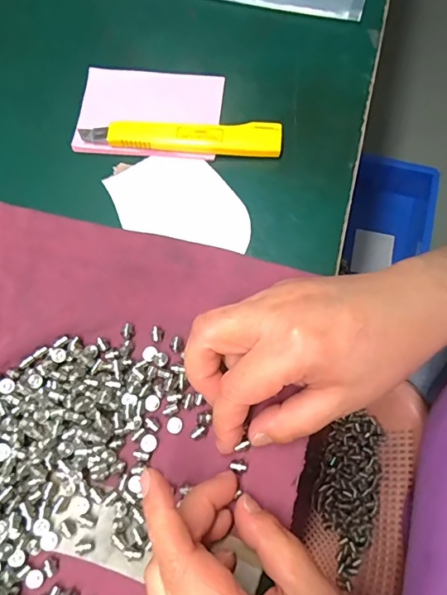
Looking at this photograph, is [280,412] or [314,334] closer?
[314,334]

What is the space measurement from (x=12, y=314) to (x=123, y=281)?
0.229ft

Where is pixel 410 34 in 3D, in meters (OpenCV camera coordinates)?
(0.597, -0.844, 1.477)

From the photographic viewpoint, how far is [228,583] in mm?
186

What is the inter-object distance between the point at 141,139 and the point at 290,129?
0.100m

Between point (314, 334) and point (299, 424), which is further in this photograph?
point (299, 424)

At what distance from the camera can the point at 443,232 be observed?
185.2 centimetres

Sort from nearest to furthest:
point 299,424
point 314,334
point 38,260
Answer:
point 314,334
point 299,424
point 38,260

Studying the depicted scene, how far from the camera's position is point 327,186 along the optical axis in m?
0.298

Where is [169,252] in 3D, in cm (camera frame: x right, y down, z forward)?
(-3.3, -2.8, 28.3)

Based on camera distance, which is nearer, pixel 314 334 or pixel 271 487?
pixel 314 334

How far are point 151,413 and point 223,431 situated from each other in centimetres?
4.7

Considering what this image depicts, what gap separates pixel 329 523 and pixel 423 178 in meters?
0.858

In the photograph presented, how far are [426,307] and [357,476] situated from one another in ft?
0.838

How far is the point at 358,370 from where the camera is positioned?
0.213 m

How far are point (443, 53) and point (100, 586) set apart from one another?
169.3 cm

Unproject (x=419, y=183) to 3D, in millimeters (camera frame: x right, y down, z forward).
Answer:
(448, -262, 1055)

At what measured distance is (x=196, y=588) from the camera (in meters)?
0.183

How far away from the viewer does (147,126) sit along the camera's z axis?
298 millimetres

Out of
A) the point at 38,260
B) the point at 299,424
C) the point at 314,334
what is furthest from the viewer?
the point at 38,260

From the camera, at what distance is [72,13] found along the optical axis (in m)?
0.360

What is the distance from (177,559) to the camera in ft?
0.614

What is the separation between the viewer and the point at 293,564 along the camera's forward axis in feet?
0.696
